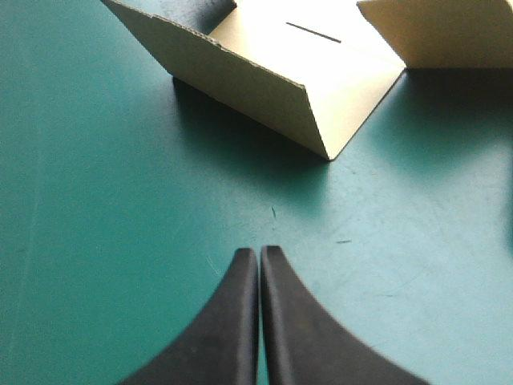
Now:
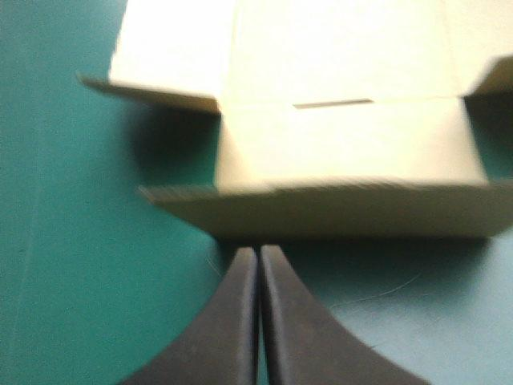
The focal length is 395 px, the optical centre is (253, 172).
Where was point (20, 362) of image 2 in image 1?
[19, 361]
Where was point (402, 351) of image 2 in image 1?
[404, 353]
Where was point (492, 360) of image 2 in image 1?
[494, 362]
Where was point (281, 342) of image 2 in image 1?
on the gripper
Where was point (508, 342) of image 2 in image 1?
[511, 344]
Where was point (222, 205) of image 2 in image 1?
moved
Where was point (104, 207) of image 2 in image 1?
[105, 206]
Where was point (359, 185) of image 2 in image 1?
moved
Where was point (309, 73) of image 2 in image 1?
[310, 73]
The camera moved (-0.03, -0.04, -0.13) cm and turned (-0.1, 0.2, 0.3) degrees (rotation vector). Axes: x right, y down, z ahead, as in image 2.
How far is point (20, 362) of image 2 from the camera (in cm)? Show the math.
Match in image 1: (19, 361)
Lens distortion: small
Without the rotation = (19, 361) rotated by (0.1, -0.2, -0.3) degrees = (18, 362)
Disparity in x = 18 − 20 = -2 px, too small to triangulate
Depth by eye ≈ 25.7 cm
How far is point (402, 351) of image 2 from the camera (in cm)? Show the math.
Match in image 1: (404, 353)
Lens distortion: small
Without the rotation = (404, 353) rotated by (0.1, -0.2, -0.3) degrees = (403, 351)
Disparity in x = 403 − 402 = 1 px, too small to triangulate
Depth by eye ≈ 21.8 cm
